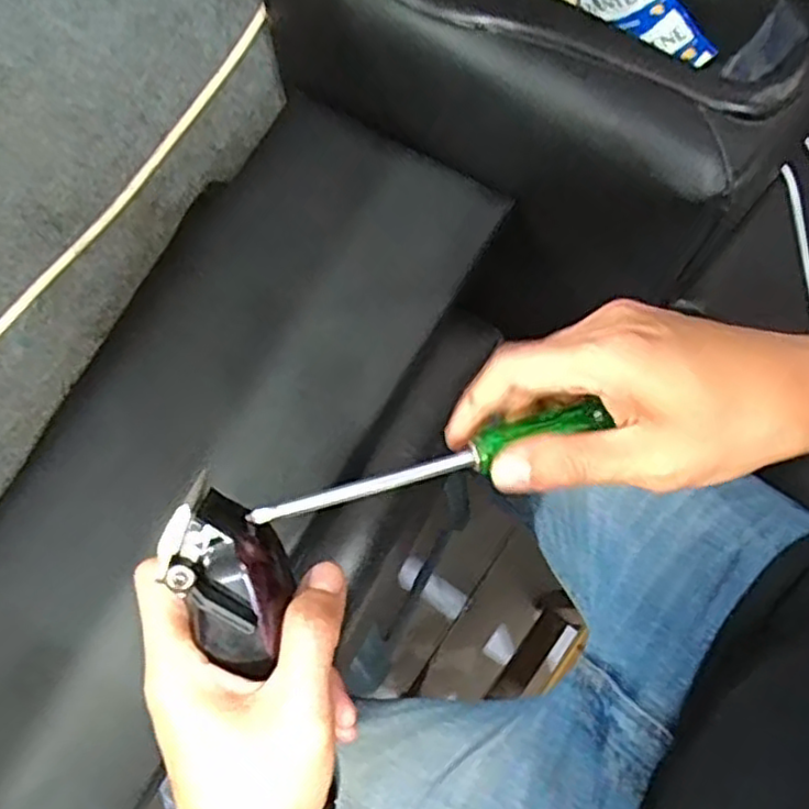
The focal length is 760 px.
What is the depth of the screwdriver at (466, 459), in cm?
33.0
